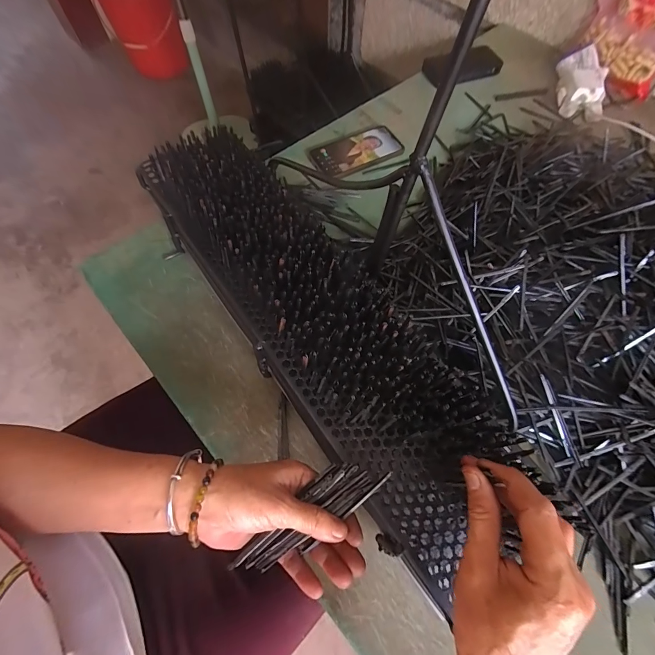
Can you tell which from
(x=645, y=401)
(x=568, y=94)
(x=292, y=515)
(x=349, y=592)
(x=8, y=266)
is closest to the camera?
(x=292, y=515)

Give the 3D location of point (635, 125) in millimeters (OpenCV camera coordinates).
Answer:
(599, -392, 634)

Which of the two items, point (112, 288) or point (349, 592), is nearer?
point (349, 592)

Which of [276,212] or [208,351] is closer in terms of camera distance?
[276,212]

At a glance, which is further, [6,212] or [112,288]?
[6,212]

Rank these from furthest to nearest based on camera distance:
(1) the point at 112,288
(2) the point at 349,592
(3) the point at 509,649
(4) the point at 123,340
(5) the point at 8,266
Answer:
(5) the point at 8,266
(4) the point at 123,340
(1) the point at 112,288
(2) the point at 349,592
(3) the point at 509,649

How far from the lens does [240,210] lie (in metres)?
0.368

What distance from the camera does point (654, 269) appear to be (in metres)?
0.388

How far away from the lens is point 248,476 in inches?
9.97

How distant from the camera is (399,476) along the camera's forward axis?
0.294 meters

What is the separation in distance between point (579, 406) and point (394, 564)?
258 mm

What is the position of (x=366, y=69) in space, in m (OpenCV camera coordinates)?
(0.138, -0.915, 1.160)

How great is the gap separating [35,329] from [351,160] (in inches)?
47.34

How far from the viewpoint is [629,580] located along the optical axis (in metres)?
0.324

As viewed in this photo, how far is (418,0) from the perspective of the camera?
0.893m

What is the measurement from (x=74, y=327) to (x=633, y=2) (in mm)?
1654

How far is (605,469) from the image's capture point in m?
0.355

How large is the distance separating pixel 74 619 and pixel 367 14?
1.496m

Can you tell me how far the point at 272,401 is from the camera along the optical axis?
0.392m

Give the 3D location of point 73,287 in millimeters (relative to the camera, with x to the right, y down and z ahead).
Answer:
(-906, -141, 1163)

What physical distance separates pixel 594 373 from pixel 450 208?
0.301 meters

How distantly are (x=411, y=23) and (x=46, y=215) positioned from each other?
1450 millimetres

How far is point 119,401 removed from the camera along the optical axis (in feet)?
1.545
